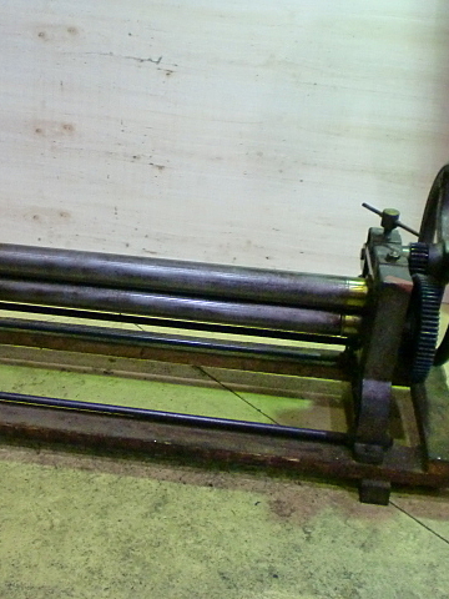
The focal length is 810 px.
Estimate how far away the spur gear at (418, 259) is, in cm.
160.2
